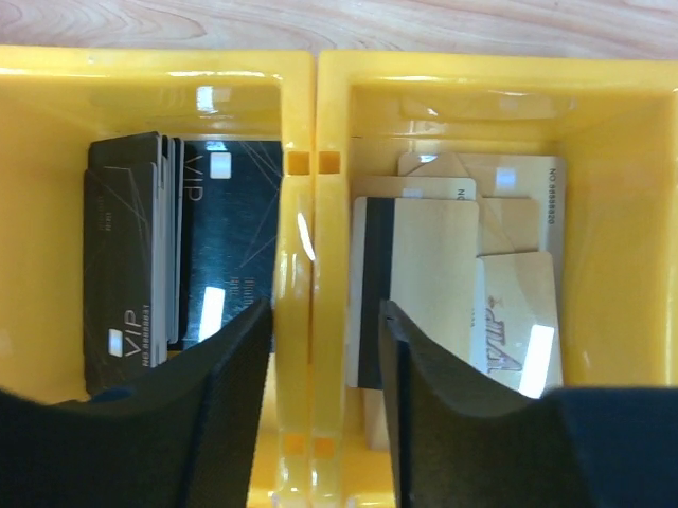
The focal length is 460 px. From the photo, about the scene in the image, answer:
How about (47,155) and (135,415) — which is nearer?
(135,415)

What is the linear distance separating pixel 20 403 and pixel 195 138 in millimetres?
169

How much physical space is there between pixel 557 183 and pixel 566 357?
7.8cm

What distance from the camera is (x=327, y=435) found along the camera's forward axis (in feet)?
0.47

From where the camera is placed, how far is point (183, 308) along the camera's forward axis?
0.19 meters

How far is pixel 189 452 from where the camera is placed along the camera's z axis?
0.07 metres

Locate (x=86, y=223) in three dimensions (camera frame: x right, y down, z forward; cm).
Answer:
(-10.9, -1.3, 19.7)

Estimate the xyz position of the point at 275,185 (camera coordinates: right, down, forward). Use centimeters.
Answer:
(-2.6, -2.9, 19.1)

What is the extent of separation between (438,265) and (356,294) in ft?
0.12

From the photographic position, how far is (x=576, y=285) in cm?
19.3

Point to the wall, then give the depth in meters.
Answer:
(313,212), 0.139 meters

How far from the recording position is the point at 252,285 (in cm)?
19.3

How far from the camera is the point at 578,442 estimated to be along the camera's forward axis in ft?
0.10

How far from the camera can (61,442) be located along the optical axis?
0.144 ft

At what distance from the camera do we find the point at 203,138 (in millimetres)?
193

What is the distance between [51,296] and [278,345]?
105 millimetres

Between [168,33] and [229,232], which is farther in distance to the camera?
[168,33]

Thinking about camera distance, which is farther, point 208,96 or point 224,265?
point 224,265
